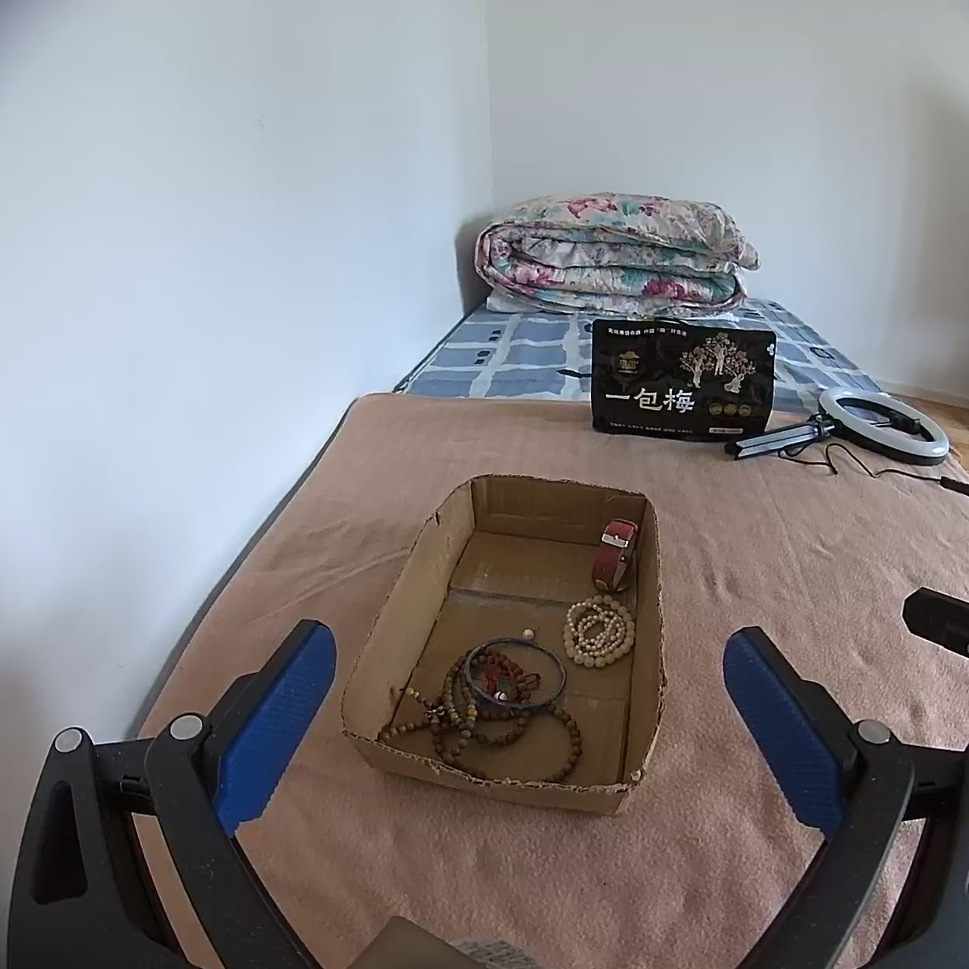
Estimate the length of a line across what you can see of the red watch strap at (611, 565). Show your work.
Actual span ≈ 5.8 cm
Endpoints: (605, 592), (624, 519)
Apparent span = √((624 − 605)² + (592 − 519)²) = 75 px
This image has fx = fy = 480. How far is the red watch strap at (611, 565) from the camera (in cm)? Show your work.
Distance from the camera = focal length × actual span / apparent span = 480 × 5.8 / 75 = 37.1 cm
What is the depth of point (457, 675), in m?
0.322
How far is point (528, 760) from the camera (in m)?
0.269
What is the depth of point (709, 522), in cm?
46.6
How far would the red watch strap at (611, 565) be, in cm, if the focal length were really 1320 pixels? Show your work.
Distance from the camera = focal length × actual span / apparent span = 1320 × 5.8 / 75 = 102.1 cm
